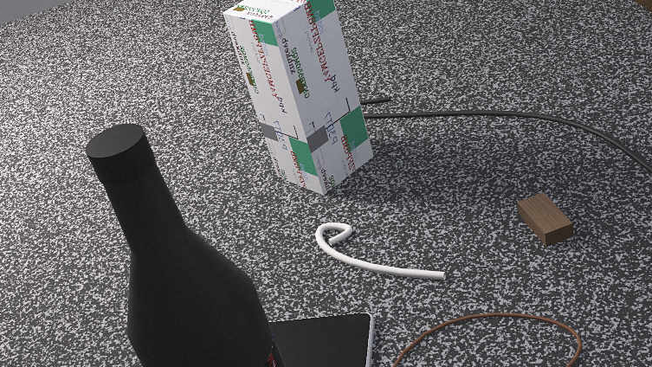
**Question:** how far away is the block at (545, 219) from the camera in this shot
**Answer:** 74.6 cm

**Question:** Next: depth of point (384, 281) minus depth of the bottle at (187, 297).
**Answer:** 29.8 cm

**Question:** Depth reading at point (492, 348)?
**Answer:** 66.1 cm

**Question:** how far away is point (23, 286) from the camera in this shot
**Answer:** 88.0 cm

